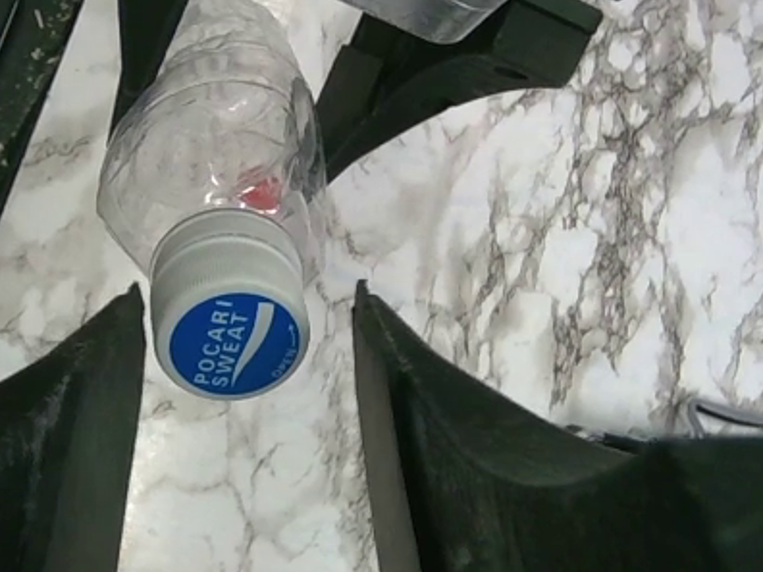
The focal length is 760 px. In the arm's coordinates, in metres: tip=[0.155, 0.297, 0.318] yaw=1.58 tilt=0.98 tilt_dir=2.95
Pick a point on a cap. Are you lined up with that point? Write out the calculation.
Cap: at (228, 311)
Where the gripper would land if it went straight down: (247, 313)
Error right in the picture ≈ -0.006 m
Error up in the picture ≈ 0.001 m
Picture right, in the arm's axes = (cos(yaw), sin(yaw)) = (cos(1.58), sin(1.58)) = (-0.009, 1.000)
Picture up, in the arm's axes = (-sin(yaw), cos(yaw)) = (-1.000, -0.009)
Move = error right × picture right + error up × picture up = -0.006 × (-0.009, 1.000) + 0.001 × (-1.000, -0.009) = (-0.001, -0.006) m
Target = tip + move = (0.155, 0.297) + (-0.001, -0.006) = (0.154, 0.291) m
Length of the move = √((-0.001)² + (-0.006)²) = 0.006 m
Lined up (within 0.02 m)? 0.006 < 0.02, so yes
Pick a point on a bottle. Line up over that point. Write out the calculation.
Bottle: at (210, 185)
Where the gripper would land if it went straight down: (247, 313)
Error right in the picture ≈ -0.004 m
Error up in the picture ≈ 0.027 m
Picture right, in the arm's axes = (cos(yaw), sin(yaw)) = (cos(1.58), sin(1.58)) = (-0.009, 1.000)
Picture up, in the arm's axes = (-sin(yaw), cos(yaw)) = (-1.000, -0.009)
Move = error right × picture right + error up × picture up = -0.004 × (-0.009, 1.000) + 0.027 × (-1.000, -0.009) = (-0.027, -0.004) m
Target = tip + move = (0.155, 0.297) + (-0.027, -0.004) = (0.128, 0.293) m
Length of the move = √((-0.027)² + (-0.004)²) = 0.027 m
Lined up before moving (within 0.02 m)? 0.027 ≥ 0.02, so no
